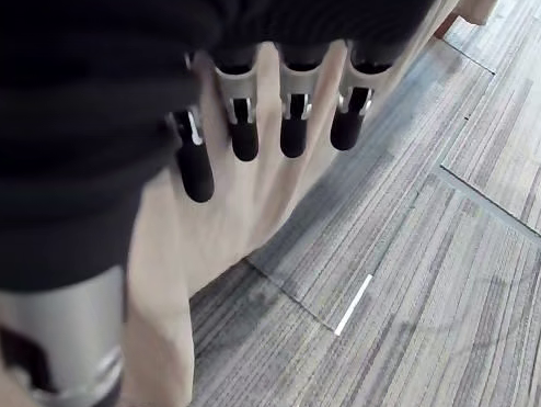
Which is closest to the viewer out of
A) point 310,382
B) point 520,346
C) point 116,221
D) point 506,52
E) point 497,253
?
point 116,221

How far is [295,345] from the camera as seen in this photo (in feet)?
1.710

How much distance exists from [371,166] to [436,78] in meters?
0.389

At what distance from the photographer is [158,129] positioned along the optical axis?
63 mm

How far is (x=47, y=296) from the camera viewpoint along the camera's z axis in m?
0.063

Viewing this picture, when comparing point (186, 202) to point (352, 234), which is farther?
point (352, 234)

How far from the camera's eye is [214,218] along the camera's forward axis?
0.235 meters

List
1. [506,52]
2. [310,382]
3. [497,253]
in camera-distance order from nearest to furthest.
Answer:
1. [310,382]
2. [497,253]
3. [506,52]

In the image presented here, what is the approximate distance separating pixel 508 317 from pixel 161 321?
65.4 centimetres

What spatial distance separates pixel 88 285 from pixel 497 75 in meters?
1.189

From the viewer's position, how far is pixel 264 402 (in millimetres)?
477

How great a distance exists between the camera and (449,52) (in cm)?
98.1

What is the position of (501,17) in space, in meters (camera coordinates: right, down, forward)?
(0.757, -0.611, 1.119)

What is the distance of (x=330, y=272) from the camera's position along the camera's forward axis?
1.933 ft

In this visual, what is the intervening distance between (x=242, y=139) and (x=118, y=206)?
0.120 metres

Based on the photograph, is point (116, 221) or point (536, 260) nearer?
point (116, 221)

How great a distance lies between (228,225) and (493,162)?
2.580 ft

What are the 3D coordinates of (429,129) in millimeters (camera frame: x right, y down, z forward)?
(383, -176, 815)

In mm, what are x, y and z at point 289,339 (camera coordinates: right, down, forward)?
(30, 212, 524)

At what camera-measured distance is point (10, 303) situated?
0.063m

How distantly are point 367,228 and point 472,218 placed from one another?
24.6cm

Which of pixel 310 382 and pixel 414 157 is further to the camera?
pixel 414 157

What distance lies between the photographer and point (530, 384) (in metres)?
0.545
